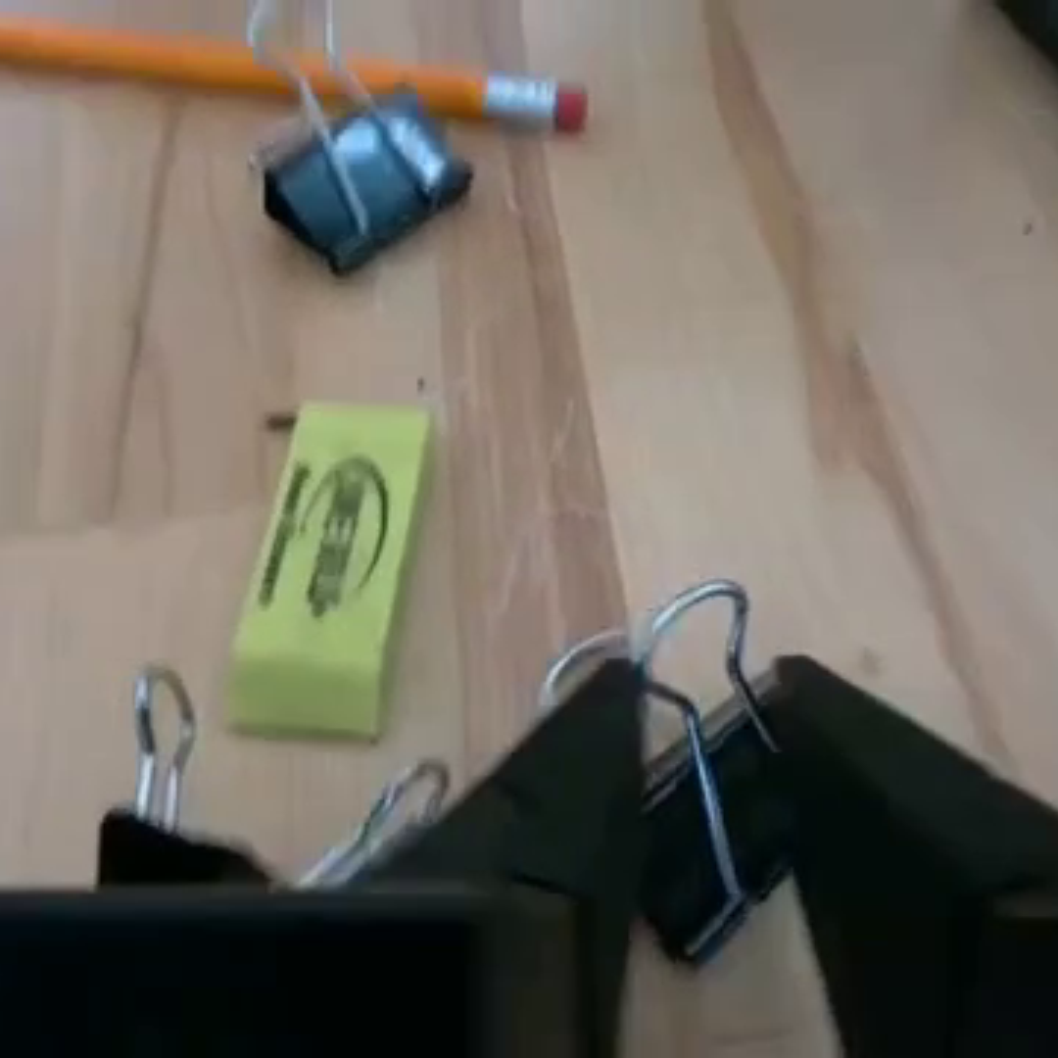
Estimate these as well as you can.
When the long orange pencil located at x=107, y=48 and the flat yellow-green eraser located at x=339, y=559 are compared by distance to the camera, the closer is the flat yellow-green eraser.
